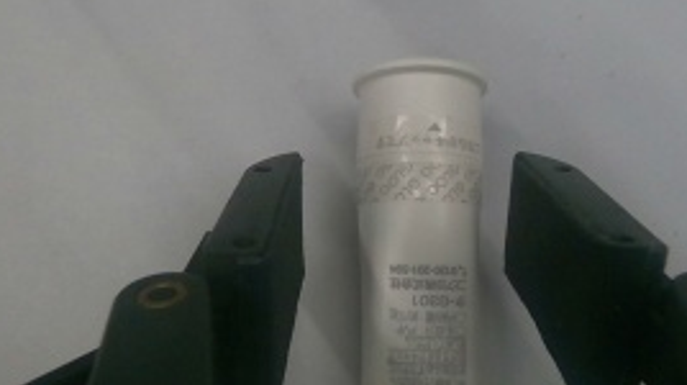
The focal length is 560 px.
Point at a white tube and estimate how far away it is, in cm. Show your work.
Position in the image: (419, 127)
Endpoints: (362, 264), (475, 264)
Apparent size = 475 - 362 = 113 px
Physical size ≈ 1.9 cm
Depth = focal length × physical size / apparent size = 560 × 1.9 / 113 = 9.4 cm
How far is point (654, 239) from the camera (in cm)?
6.9
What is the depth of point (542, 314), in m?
0.09
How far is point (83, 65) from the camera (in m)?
0.12
